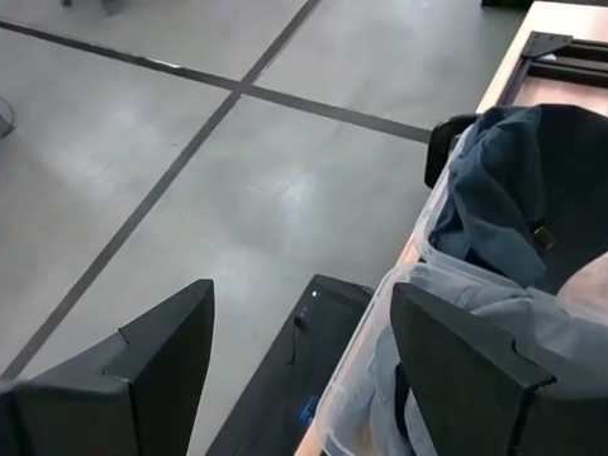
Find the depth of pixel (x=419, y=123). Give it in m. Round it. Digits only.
1.8
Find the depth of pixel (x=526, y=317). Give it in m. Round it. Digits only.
0.3
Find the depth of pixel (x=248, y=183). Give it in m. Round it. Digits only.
1.8
